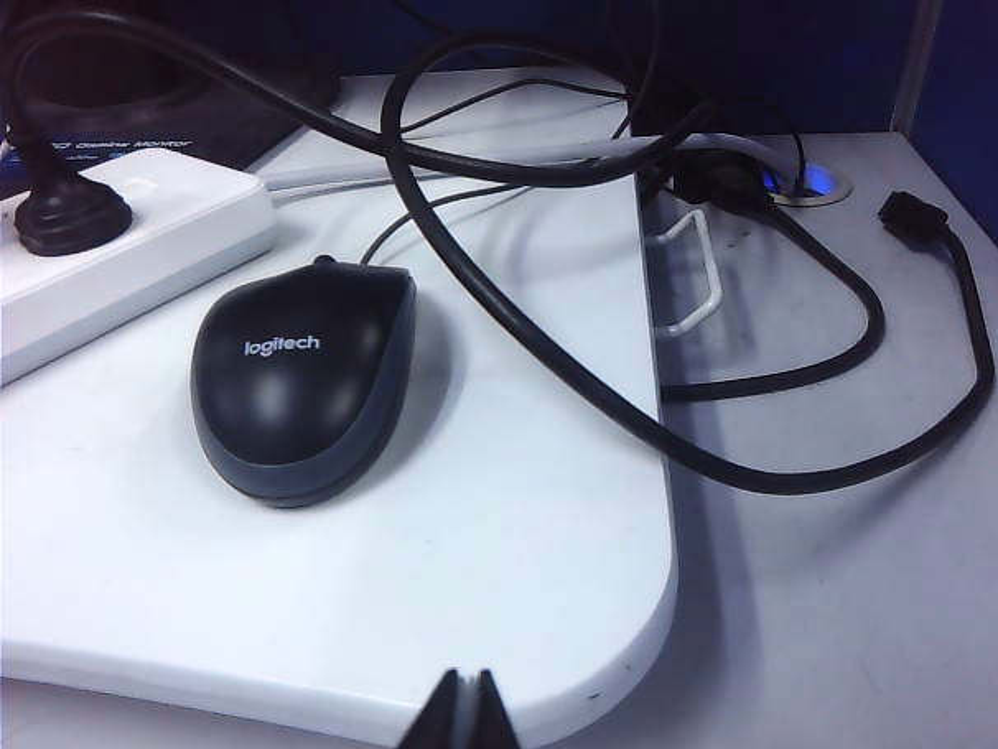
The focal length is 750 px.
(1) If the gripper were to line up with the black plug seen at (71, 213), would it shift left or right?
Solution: left
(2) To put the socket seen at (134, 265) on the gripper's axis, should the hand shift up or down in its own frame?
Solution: down
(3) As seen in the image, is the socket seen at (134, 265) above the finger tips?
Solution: yes
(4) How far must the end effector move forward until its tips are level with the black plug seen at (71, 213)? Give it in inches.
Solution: approx. 8in
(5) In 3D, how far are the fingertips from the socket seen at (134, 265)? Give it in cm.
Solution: approx. 25cm
